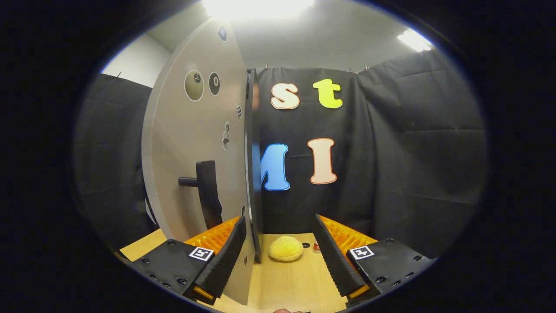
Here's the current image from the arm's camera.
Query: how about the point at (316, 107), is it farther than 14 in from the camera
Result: Yes.
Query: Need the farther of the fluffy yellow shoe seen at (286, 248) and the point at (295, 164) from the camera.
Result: The point at (295, 164) lies farther out.
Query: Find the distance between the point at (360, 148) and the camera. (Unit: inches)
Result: About 29.6 in from the camera.
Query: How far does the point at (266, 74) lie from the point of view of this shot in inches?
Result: 31.4 in or so.
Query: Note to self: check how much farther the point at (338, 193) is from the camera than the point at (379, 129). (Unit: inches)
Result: I'd say 5.9 in.
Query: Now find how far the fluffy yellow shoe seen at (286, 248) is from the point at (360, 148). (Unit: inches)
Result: I get 29.2 in.
